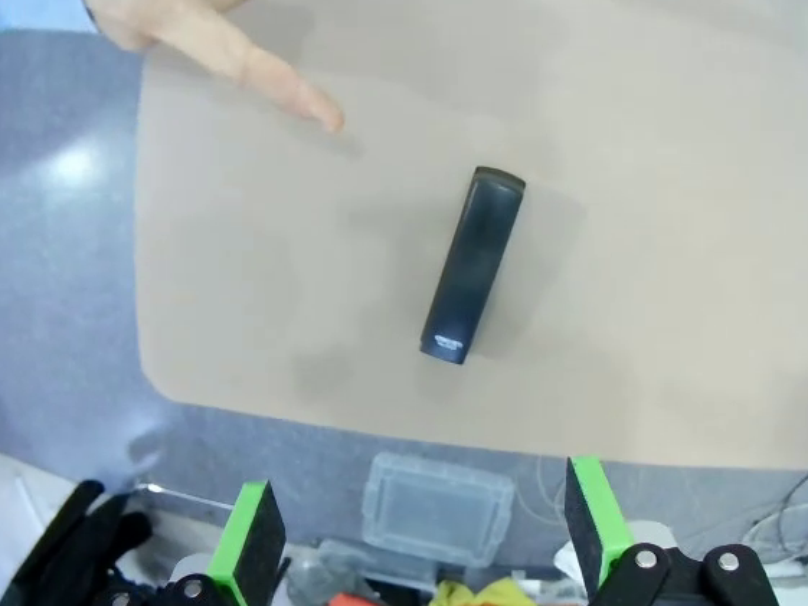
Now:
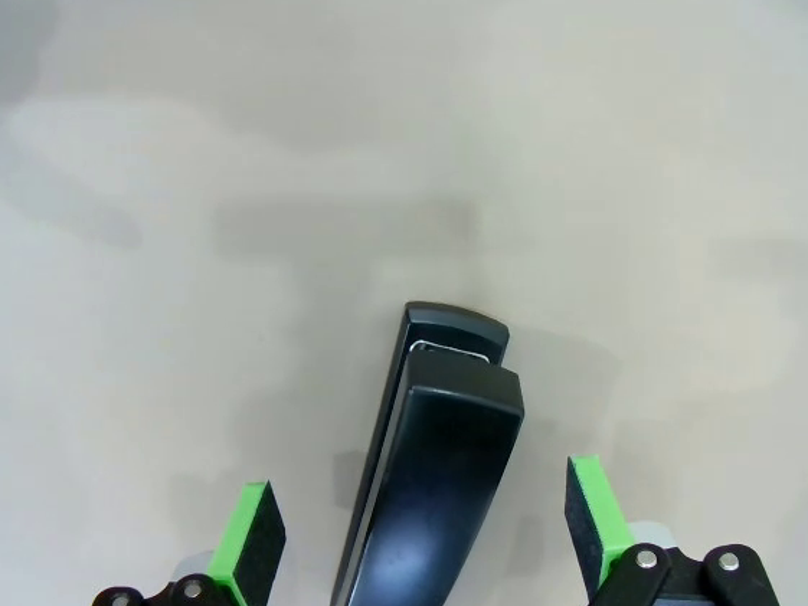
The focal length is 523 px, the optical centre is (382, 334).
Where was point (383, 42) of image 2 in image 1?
[474, 43]
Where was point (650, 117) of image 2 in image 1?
[606, 85]
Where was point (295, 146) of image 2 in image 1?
[430, 88]
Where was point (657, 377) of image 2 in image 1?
[609, 220]
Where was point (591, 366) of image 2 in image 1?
[571, 208]
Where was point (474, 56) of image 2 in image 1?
[517, 53]
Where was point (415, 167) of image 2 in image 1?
[486, 103]
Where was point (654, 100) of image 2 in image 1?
[609, 77]
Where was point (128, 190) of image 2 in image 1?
[340, 100]
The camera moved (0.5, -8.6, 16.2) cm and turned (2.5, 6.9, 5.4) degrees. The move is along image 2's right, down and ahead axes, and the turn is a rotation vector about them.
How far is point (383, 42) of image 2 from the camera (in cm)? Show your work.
Match in image 1: (474, 43)
Lens distortion: too large to triangulate
Depth by eye ≈ 14.3 cm
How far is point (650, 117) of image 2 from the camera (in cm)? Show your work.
Match in image 1: (606, 85)
Lens distortion: too large to triangulate
Depth by eye ≈ 14.4 cm
